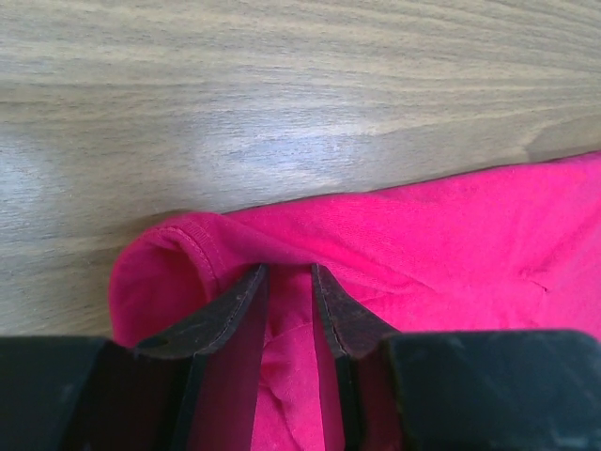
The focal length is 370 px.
How far forward along the gripper's pointing direction does the red cloth seen at column 489, row 249 sit relative to the gripper's fingertips?
(a) 4.8 centimeters (b) 9.5 centimeters
-> a
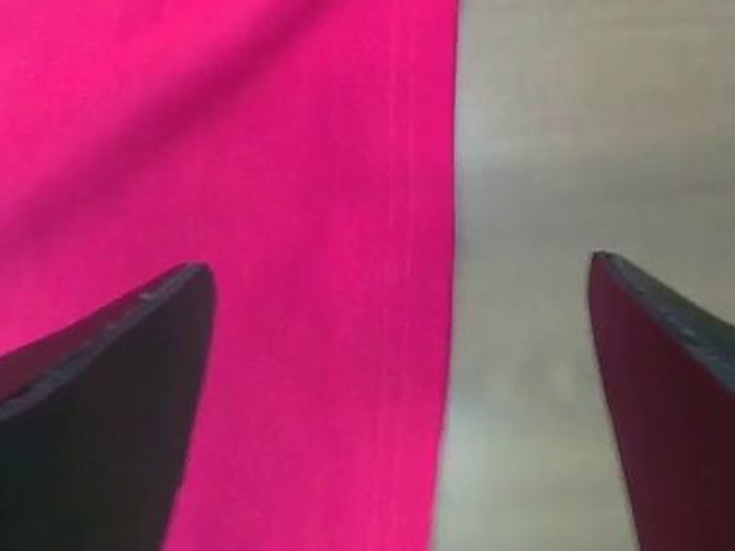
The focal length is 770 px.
How far forward along the gripper's pointing direction does the cloth seen at column 78, row 84 sit relative to the gripper's fingertips?
(a) 42.8 centimeters (b) 20.6 centimeters (c) 9.9 centimeters (d) 4.8 centimeters
-> c
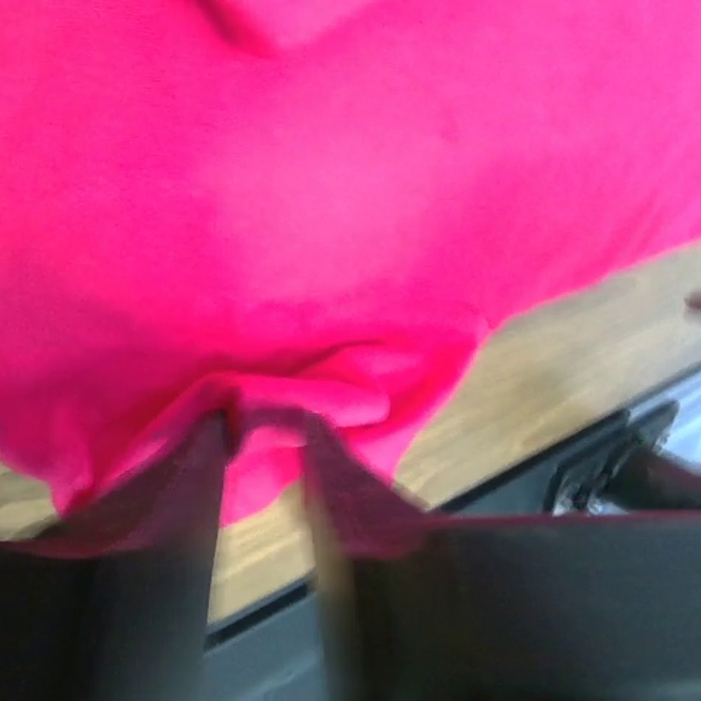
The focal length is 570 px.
How far forward along the gripper's pointing direction does the cloth seen at column 119, row 219 sit relative to the gripper's fingertips?
(a) 3.5 centimeters (b) 5.1 centimeters
-> a
